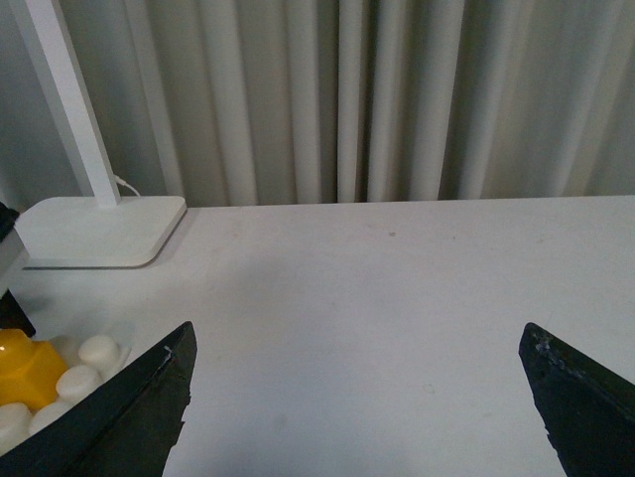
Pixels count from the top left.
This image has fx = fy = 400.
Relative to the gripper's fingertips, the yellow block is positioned 19.6 cm left, 13.0 cm down and 10.6 cm forward.
